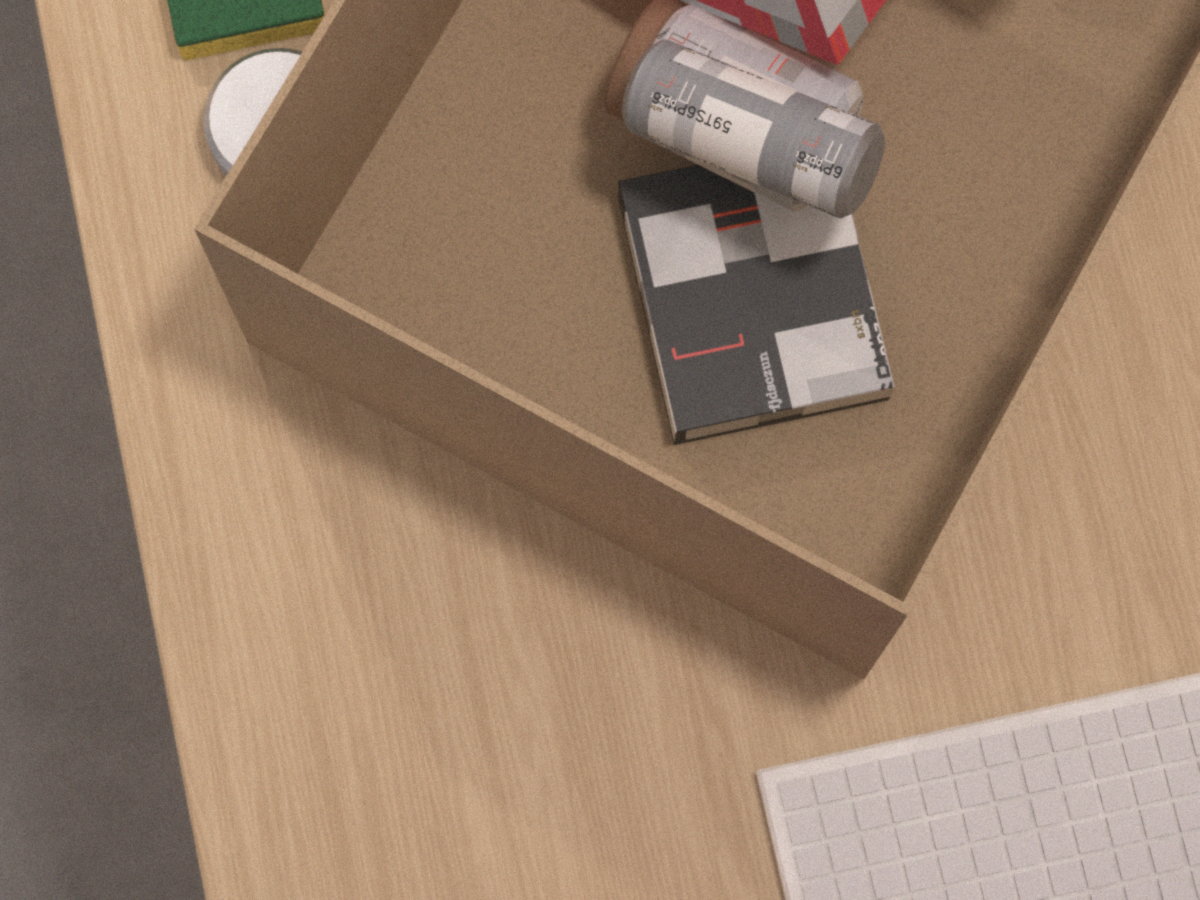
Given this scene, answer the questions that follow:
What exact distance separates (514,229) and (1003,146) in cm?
28.9

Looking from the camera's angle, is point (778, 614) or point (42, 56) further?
point (42, 56)

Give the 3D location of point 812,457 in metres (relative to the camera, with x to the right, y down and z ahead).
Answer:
(0.121, 0.004, 1.576)

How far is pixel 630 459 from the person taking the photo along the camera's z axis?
1353mm

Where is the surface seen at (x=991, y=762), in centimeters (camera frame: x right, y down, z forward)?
(21.5, 17.2, 152.4)

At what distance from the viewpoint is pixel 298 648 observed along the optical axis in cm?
155.4

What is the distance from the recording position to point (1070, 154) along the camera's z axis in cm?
161.7

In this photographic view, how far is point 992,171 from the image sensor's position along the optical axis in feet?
5.296

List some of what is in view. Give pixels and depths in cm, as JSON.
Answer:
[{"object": "box", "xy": [749, 305], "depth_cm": 156.2}]

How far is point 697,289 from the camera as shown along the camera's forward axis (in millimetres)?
1564

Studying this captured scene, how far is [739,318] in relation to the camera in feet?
5.120

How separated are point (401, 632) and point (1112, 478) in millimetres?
412

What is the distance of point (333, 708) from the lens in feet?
5.076

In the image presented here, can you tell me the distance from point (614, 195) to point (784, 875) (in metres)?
0.402

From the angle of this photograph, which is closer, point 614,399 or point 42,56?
point 614,399

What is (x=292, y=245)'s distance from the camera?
1.556 metres

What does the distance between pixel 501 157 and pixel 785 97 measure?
8.80 inches

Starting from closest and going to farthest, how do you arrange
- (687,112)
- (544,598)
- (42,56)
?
(687,112) < (544,598) < (42,56)
